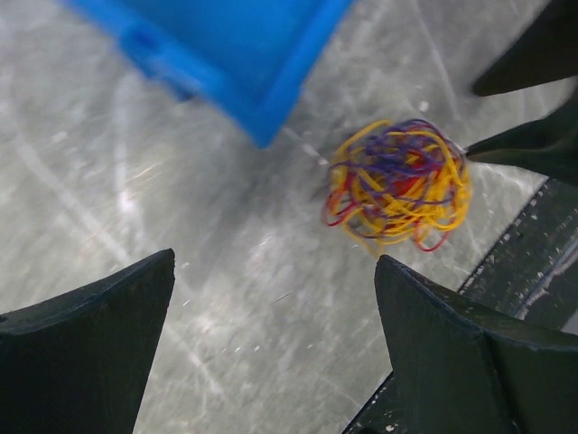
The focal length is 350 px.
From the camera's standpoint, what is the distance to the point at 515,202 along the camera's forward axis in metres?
0.309

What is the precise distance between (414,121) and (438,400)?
0.764 ft

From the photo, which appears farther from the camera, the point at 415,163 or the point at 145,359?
the point at 415,163

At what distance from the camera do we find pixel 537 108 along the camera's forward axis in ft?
0.973

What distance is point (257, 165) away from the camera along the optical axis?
260 millimetres

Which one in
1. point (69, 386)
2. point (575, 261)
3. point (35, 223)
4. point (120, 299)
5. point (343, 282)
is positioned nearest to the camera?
point (69, 386)

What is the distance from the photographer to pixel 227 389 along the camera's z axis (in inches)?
11.32

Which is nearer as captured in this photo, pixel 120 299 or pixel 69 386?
pixel 69 386

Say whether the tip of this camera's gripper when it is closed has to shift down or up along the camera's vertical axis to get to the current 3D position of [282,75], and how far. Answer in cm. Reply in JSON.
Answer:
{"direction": "up", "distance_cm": 9.9}

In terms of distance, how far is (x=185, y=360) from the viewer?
0.276m

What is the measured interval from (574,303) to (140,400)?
0.394m

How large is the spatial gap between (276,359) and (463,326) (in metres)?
0.239

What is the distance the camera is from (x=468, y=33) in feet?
0.896

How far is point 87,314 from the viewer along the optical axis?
86mm

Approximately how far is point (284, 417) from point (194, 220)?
0.188 metres

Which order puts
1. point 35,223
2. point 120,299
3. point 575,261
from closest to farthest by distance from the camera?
point 120,299
point 35,223
point 575,261

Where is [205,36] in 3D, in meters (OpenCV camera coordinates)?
(-0.055, -0.123, 0.236)

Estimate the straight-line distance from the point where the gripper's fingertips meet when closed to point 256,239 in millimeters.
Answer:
122

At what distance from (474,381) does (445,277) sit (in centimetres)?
26.1

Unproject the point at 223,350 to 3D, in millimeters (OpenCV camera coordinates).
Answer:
(-51, 104, 281)

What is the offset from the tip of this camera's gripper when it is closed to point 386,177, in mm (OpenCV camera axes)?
(76, -47, 100)

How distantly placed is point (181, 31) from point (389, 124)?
163 mm

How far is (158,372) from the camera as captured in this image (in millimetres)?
273

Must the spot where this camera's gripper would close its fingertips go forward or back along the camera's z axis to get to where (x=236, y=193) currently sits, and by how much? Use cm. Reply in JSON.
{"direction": "forward", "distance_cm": 11.1}

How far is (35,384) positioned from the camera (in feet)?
0.225

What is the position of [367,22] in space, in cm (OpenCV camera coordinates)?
(5.8, -14.4, 25.7)

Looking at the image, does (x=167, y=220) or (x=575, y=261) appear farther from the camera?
(x=575, y=261)
